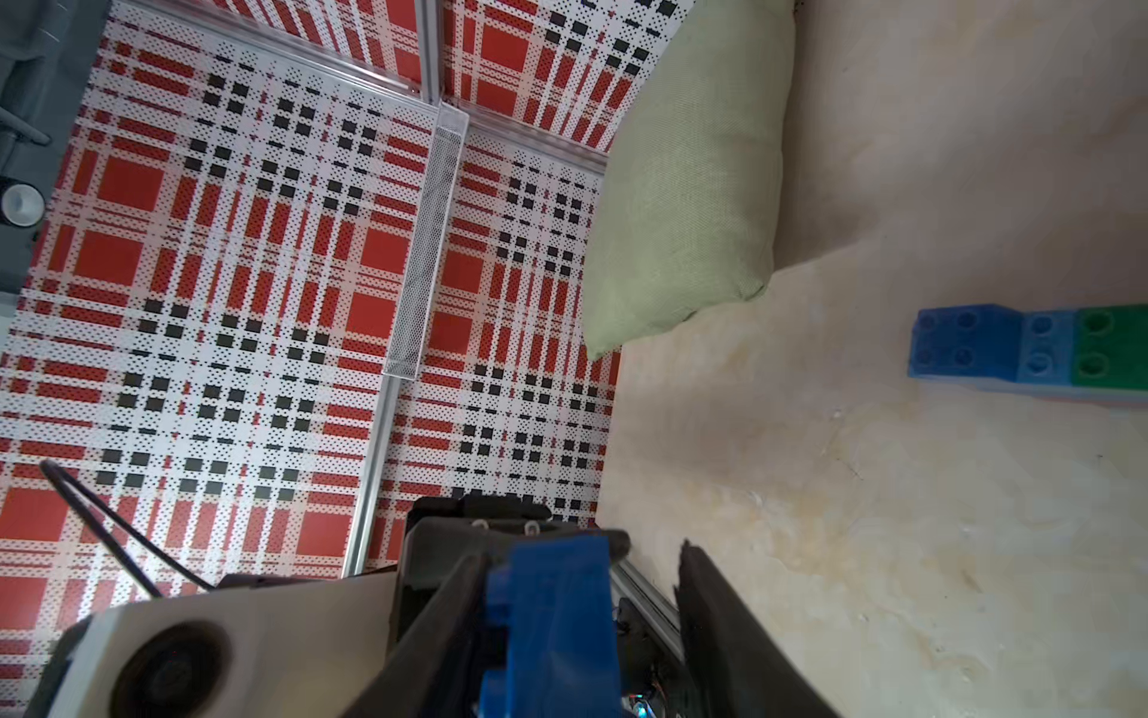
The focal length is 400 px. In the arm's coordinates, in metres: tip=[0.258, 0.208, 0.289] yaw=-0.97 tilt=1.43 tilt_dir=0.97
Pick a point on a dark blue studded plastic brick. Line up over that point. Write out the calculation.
Dark blue studded plastic brick: at (552, 621)
Where the gripper would land: right of the image
Gap right in the image: about 0.016 m (measured parallel to the ground, though from here the point appears left of the landing spot)
Gap up in the image: about -0.011 m
Image right, in the arm's axes = (cos(yaw), sin(yaw)) = (cos(-0.97), sin(-0.97)) = (0.565, -0.825)
Image up, in the arm's axes = (-sin(yaw), cos(yaw)) = (0.825, 0.565)
Move = gap right * image right + gap up * image up = 0.016 * (0.565, -0.825) + (-0.011) * (0.825, 0.565) = (0.000, -0.019) m
Target = tip + move = (0.258, 0.208) + (0.000, -0.019) = (0.258, 0.189) m
Distance to move = sqrt(0.000^2 + (-0.019)^2) = 0.019 m
Lined up before the move (within 0.02 m)? 0.019 < 0.02, so yes
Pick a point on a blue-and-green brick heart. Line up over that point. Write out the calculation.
Blue-and-green brick heart: at (1025, 353)
Where the gripper would land: right of the image
Gap right in the image: about 0.043 m (measured parallel to the ground, though from here the point appears left of the landing spot)
Gap up in the image: about 0.095 m
Image right, in the arm's axes = (cos(yaw), sin(yaw)) = (cos(-0.97), sin(-0.97)) = (0.565, -0.825)
Image up, in the arm's axes = (-sin(yaw), cos(yaw)) = (0.825, 0.565)
Move = gap right * image right + gap up * image up = 0.043 * (0.565, -0.825) + 0.095 * (0.825, 0.565) = (0.103, 0.018) m
Target = tip + move = (0.258, 0.208) + (0.103, 0.018) = (0.361, 0.226) m
Distance to move = sqrt(0.103^2 + 0.018^2) = 0.105 m
Lined up before the move (within 0.02 m)? 0.105 >= 0.02, so no
